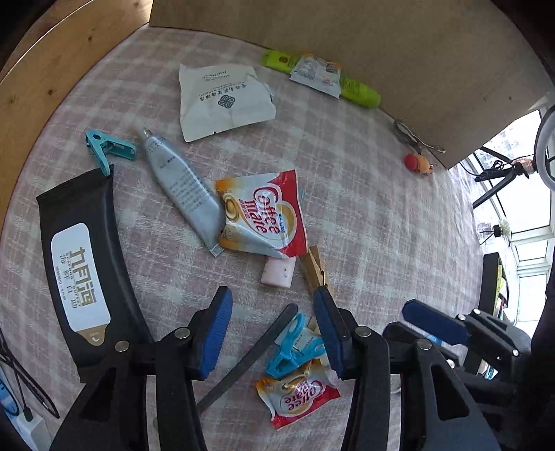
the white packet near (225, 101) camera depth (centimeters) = 14.0
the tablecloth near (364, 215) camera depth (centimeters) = 18.9
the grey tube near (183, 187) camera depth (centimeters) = 13.1
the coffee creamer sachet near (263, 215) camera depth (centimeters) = 13.9
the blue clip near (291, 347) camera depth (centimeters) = 13.5
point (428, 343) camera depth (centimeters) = 6.1
